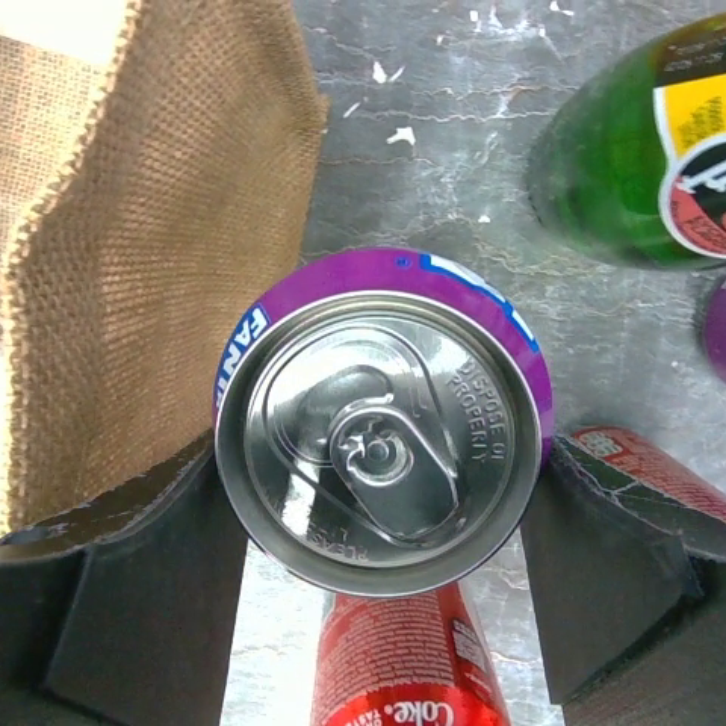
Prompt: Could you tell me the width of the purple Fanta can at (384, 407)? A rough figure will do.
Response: 0.06 m or so.

